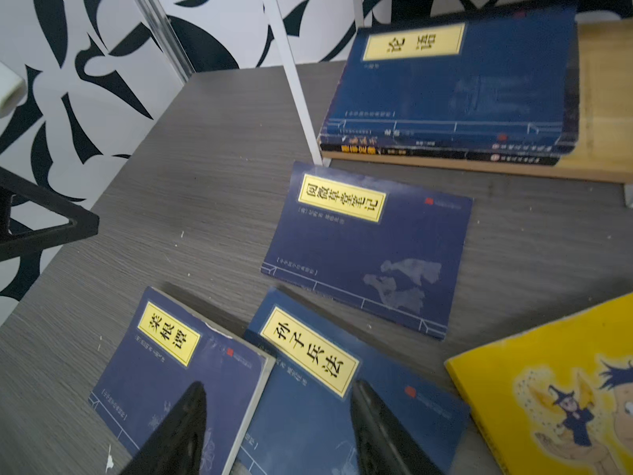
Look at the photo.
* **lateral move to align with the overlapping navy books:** Left: 4.6 inches.
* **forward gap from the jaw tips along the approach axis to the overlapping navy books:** 5.1 inches.
